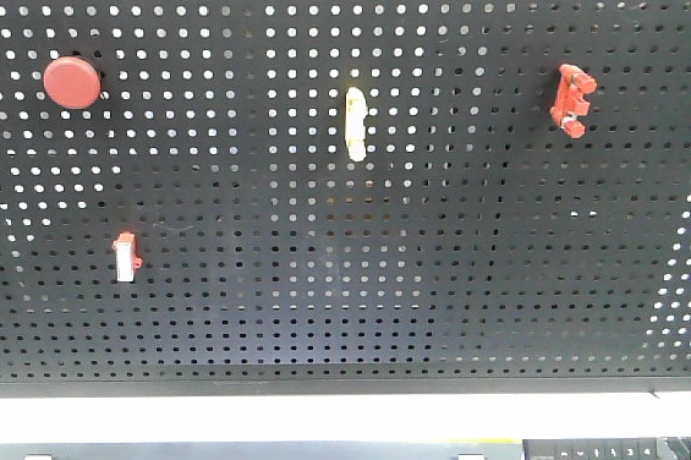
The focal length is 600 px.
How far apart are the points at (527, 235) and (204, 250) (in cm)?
28.0
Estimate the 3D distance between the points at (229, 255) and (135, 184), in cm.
10.2
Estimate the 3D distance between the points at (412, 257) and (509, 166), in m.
0.111
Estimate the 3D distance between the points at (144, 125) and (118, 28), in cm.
7.5
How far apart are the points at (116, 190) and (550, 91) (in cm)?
35.3
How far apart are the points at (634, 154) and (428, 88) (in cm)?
18.1
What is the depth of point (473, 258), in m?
0.527
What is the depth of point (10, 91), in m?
0.456
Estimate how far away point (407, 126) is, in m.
0.473
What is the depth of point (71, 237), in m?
0.512
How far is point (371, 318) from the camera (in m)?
0.554
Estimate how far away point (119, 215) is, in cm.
50.3
